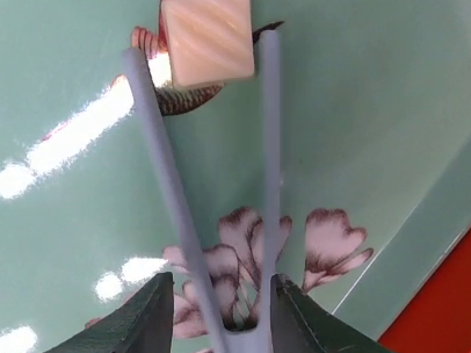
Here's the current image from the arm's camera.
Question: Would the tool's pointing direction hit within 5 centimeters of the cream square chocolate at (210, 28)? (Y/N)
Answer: N

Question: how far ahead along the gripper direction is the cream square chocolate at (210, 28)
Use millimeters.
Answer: 43 millimeters from the fingertips.

